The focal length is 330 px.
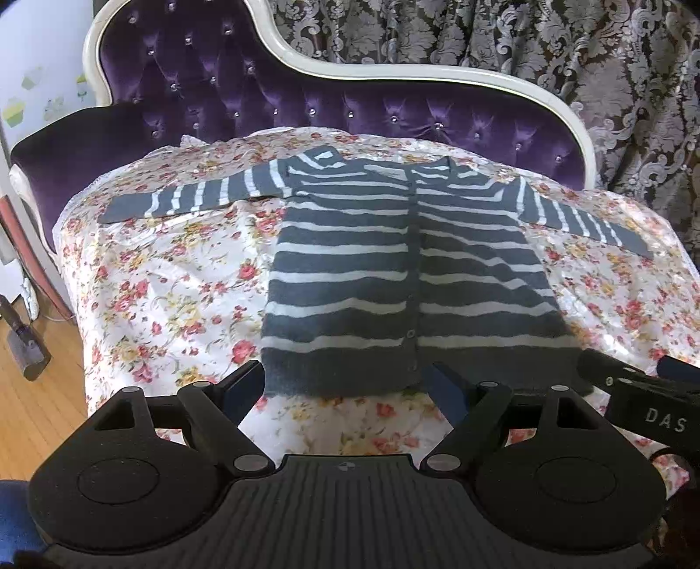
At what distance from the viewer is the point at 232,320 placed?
31.2 centimetres

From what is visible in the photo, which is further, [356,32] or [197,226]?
[356,32]

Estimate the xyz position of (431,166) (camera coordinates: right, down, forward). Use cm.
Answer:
(15.5, -22.7, 54.8)

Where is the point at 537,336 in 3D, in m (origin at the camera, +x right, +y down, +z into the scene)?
(0.182, 0.043, 0.270)

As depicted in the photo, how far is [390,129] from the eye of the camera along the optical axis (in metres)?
0.64

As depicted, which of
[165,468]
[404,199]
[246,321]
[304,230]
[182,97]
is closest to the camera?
[165,468]

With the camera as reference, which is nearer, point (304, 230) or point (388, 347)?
point (388, 347)

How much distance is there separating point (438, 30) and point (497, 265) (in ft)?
1.86

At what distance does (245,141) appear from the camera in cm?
62.7

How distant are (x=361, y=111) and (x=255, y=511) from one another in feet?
2.42

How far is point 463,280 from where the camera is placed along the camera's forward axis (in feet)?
1.06

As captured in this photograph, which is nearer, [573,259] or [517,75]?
[573,259]

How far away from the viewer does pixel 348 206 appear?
1.354ft

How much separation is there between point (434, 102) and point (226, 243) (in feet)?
1.69

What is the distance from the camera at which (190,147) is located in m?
0.66

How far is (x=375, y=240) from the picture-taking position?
0.36 meters

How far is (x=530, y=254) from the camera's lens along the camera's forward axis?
366 mm

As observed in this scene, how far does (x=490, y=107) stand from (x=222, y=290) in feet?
2.03

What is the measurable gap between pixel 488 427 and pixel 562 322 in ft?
0.90

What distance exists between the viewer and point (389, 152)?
59.7cm

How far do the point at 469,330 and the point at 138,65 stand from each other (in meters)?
0.87

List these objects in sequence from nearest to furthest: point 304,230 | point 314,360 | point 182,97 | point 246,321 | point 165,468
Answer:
point 165,468, point 314,360, point 246,321, point 304,230, point 182,97

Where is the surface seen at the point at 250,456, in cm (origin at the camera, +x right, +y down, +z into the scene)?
(-2.1, 3.6, 6.3)
